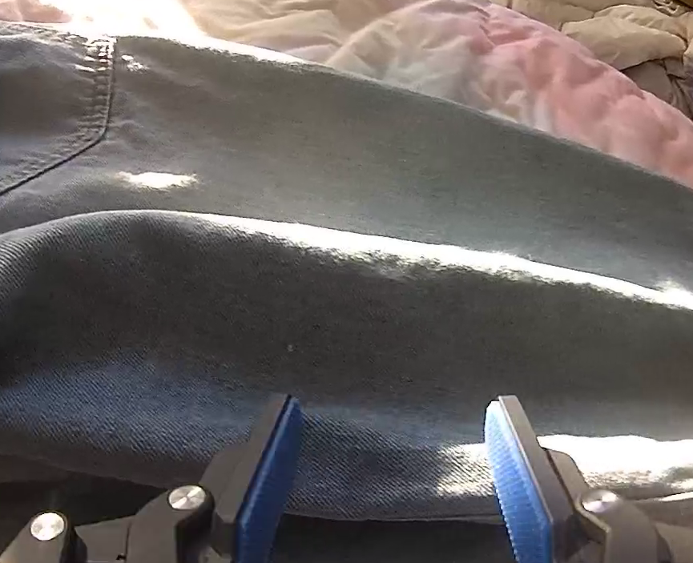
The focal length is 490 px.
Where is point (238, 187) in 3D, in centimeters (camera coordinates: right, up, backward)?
(-4.7, 4.0, -20.7)

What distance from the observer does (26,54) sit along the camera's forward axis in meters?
0.202

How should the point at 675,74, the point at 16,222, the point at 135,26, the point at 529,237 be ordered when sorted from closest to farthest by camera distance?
1. the point at 16,222
2. the point at 529,237
3. the point at 135,26
4. the point at 675,74

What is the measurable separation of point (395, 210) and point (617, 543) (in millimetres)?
175

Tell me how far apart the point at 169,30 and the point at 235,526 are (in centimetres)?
32.2

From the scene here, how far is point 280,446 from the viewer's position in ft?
0.327

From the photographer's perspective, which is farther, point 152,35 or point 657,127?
point 657,127

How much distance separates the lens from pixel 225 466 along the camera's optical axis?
9.0cm

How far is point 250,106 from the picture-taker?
23.5 centimetres

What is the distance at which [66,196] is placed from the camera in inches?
6.90

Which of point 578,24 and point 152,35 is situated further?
point 578,24

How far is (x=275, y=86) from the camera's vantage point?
24.1cm

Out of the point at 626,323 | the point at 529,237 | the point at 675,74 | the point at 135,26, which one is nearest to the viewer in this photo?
the point at 626,323

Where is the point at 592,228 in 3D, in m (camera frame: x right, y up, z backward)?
(0.128, 0.028, -0.233)

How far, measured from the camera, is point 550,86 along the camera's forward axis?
0.352 meters

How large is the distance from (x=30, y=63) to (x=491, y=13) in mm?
394

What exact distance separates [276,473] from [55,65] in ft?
0.779

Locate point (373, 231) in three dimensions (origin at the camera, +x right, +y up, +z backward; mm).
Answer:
(11, 21, -205)

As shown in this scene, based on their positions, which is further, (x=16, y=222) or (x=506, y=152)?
(x=506, y=152)

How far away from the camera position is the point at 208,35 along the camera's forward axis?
298 millimetres

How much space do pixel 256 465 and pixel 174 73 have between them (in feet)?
0.728

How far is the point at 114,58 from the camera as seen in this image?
0.227 metres
